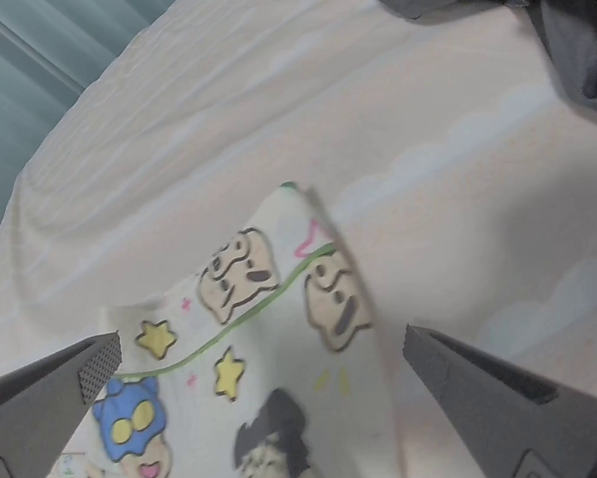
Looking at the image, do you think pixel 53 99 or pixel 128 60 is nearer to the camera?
pixel 128 60

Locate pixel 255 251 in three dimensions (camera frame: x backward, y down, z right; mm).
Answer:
(-155, 6, -22)

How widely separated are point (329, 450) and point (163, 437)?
0.085 meters

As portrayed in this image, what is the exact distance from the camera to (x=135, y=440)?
127 millimetres

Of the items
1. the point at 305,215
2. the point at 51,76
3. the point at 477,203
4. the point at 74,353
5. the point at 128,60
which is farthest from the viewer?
the point at 51,76

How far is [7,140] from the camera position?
100.8 centimetres

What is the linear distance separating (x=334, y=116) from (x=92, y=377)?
0.165m

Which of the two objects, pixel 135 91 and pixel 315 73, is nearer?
pixel 315 73

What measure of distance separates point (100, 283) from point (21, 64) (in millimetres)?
1307

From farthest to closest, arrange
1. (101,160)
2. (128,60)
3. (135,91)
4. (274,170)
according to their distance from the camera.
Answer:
(128,60) > (135,91) > (101,160) > (274,170)

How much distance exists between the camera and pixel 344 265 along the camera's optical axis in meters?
0.124

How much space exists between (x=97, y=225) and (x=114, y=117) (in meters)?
0.247

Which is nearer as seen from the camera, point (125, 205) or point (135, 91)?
point (125, 205)

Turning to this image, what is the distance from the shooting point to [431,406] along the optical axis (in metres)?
0.090

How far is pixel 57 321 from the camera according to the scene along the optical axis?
240 mm

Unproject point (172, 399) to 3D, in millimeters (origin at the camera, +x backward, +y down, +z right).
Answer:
(-142, 85, -62)

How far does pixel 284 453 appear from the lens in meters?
0.101

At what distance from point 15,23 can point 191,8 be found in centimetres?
91.4

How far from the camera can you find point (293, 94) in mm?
192

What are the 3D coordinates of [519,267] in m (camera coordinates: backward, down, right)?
(-0.096, 0.012, 0.077)

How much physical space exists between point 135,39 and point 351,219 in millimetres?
915

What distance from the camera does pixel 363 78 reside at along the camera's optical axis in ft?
0.540

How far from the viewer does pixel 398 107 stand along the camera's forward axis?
14.5cm
